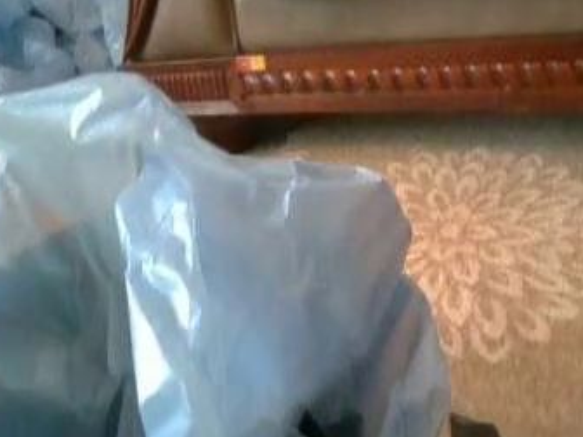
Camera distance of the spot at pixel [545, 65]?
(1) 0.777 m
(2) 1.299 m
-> 1
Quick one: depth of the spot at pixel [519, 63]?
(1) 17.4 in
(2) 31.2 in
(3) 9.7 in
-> 2
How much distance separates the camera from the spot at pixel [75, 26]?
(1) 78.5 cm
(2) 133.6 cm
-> 2
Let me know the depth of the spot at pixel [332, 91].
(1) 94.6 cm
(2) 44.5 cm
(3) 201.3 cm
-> 1
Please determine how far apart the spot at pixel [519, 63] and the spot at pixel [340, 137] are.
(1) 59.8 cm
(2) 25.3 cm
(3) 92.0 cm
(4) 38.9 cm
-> 4
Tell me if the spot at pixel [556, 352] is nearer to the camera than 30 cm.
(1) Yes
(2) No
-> 2
